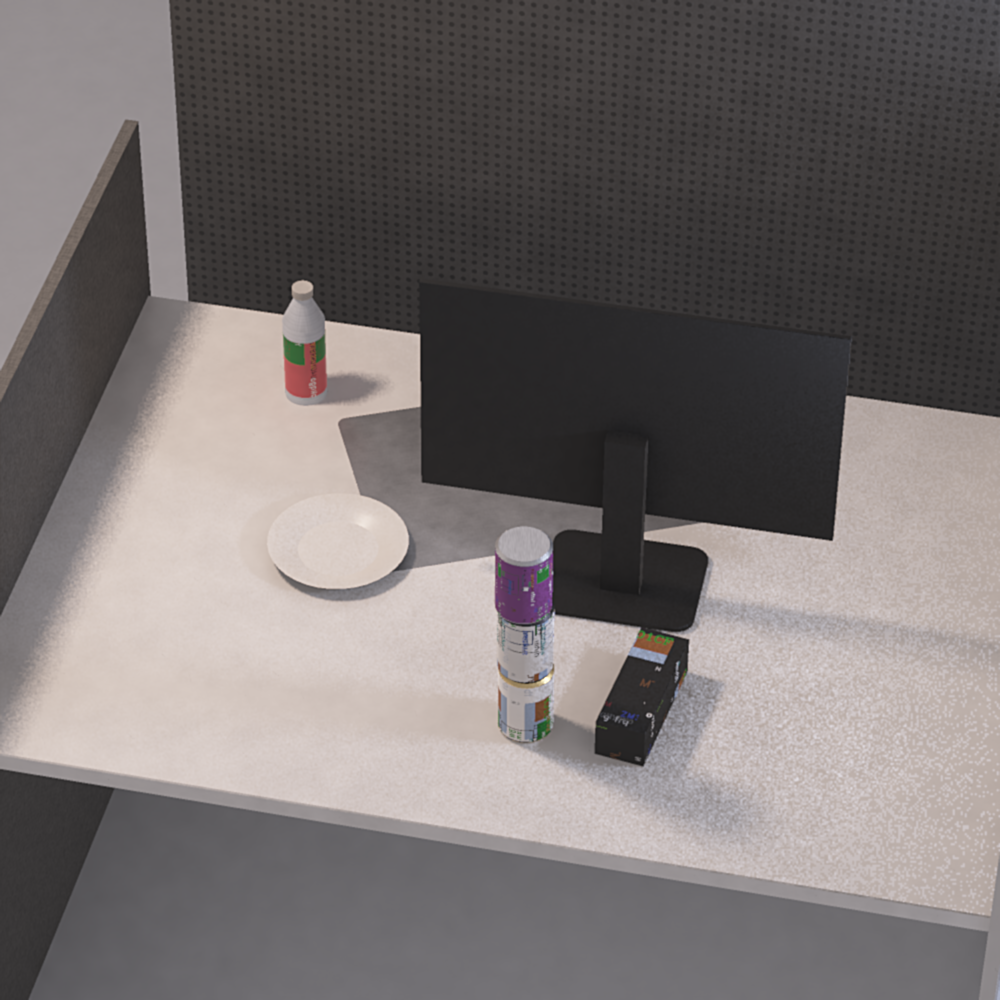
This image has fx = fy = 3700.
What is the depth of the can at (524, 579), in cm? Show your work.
Physical span: about 12.5 cm
Edges: (524, 527), (524, 623)
Span in pixels = 623 - 527 = 96 px
Depth = focal length * physical span / span in pixels = 3700 * 12.5 / 96 = 481.8 cm
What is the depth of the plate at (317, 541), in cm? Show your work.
Physical span: about 19.6 cm
Edges: (267, 541), (407, 541)
Span in pixels = 407 - 267 = 140 px
Depth = focal length * physical span / span in pixels = 3700 * 19.6 / 140 = 518.0 cm
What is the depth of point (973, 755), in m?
4.904
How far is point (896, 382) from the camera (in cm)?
574.1
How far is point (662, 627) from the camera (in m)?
5.071
